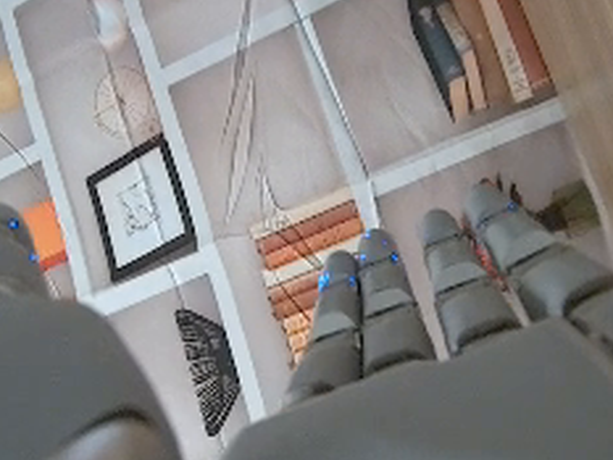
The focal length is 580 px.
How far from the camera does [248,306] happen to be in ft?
1.813

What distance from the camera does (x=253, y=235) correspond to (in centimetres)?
55.5

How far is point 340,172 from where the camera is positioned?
0.536 meters

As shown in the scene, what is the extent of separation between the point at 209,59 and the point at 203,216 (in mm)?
143

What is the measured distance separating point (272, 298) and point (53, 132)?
0.942 feet

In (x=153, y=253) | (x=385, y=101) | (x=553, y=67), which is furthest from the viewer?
(x=153, y=253)

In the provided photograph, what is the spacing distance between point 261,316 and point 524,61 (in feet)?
1.028

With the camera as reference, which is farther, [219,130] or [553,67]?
[219,130]

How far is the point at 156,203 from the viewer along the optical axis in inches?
22.95

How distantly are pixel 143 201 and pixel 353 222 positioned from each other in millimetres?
214

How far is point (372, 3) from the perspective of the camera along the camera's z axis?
21.13 inches

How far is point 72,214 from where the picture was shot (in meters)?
0.608

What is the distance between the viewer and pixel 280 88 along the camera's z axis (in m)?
0.556

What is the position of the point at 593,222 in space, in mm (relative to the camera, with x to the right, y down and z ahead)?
(240, -6, 483)

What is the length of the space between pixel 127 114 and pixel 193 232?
134 millimetres

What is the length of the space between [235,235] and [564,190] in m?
0.296

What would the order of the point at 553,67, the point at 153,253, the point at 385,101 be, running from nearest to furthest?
the point at 553,67 → the point at 385,101 → the point at 153,253

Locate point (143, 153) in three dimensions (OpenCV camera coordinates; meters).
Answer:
(-0.163, -0.071, 0.590)

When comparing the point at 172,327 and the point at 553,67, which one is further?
the point at 172,327

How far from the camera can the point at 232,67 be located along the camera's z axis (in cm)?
56.9

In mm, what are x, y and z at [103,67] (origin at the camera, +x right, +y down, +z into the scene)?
(-208, -155, 606)

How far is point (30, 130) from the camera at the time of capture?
0.627 metres

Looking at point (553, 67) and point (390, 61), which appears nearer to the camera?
point (553, 67)
